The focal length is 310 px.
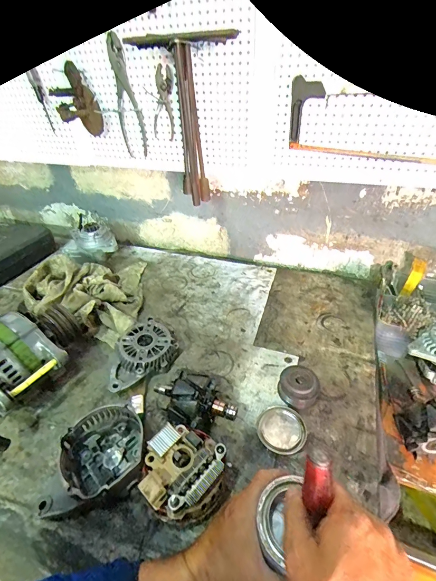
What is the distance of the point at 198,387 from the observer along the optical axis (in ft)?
1.553

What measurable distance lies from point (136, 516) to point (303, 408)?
0.297 meters

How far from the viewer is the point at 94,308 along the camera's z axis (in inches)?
26.82

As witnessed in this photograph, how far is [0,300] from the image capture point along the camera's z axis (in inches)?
30.49

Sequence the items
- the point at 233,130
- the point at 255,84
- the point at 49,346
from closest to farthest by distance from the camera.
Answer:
the point at 49,346 → the point at 255,84 → the point at 233,130

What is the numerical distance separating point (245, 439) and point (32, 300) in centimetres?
57.2

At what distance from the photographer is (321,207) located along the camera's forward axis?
765mm

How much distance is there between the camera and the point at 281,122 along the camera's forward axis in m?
0.650

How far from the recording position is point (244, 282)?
809mm

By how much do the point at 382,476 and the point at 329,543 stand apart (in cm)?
27.5

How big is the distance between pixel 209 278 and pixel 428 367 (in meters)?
0.523

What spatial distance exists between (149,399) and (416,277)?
0.675 meters

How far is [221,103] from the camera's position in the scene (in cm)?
66.5

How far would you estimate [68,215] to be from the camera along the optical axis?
1082mm

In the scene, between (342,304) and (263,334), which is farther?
(342,304)

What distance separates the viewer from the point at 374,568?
22.0 centimetres

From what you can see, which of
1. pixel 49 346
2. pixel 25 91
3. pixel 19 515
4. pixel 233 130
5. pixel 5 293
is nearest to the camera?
pixel 19 515

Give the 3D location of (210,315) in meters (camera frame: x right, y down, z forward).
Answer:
(-0.018, 0.059, 0.720)

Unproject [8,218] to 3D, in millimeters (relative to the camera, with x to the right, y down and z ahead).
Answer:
(-807, -279, 1177)

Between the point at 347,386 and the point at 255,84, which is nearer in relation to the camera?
the point at 347,386

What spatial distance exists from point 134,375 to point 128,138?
0.590 meters

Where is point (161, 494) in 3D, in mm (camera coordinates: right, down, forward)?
(-65, 235, 352)

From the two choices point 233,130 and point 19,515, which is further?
point 233,130
